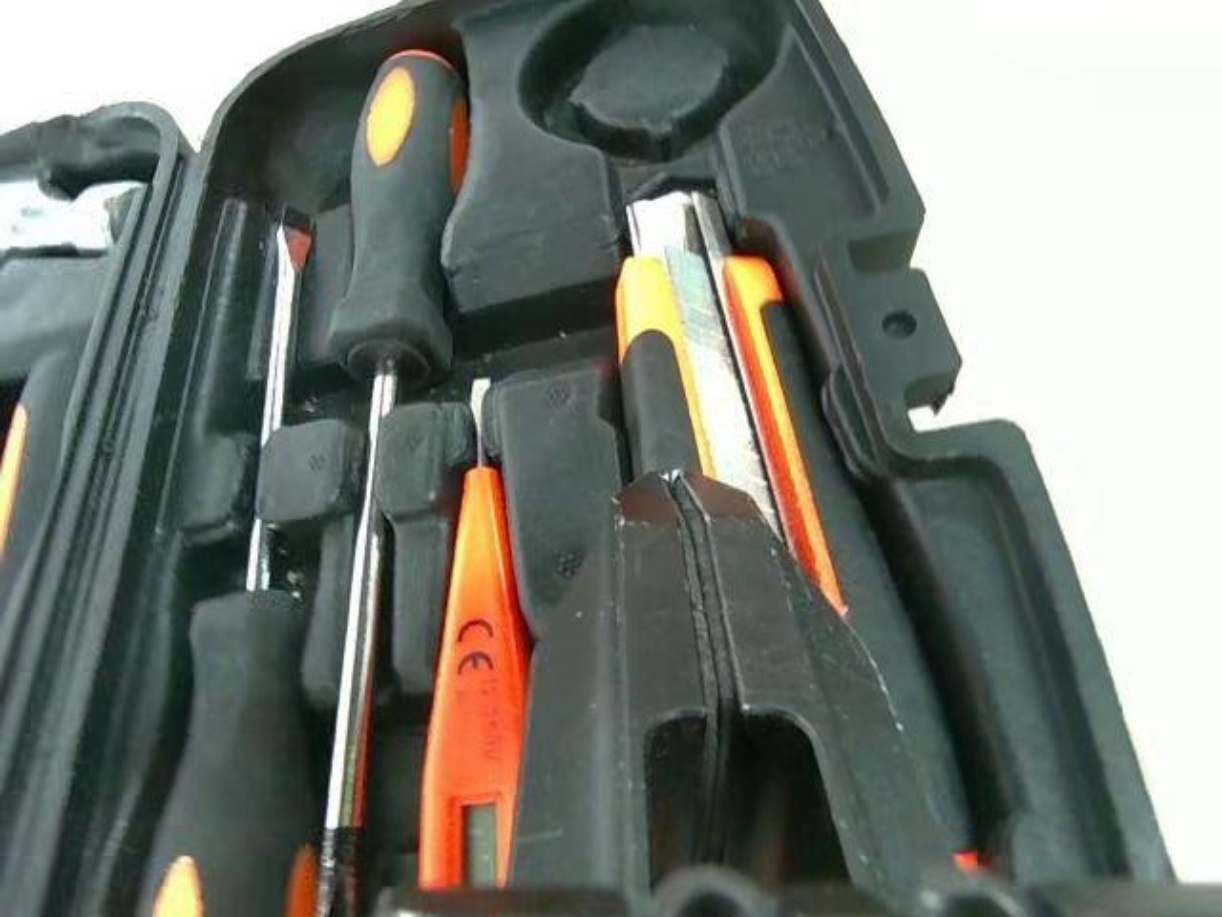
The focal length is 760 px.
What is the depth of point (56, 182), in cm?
19.9
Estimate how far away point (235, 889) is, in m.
0.101
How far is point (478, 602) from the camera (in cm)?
11.3
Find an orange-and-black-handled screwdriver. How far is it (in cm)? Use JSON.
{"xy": [478, 725], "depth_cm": 10.4}
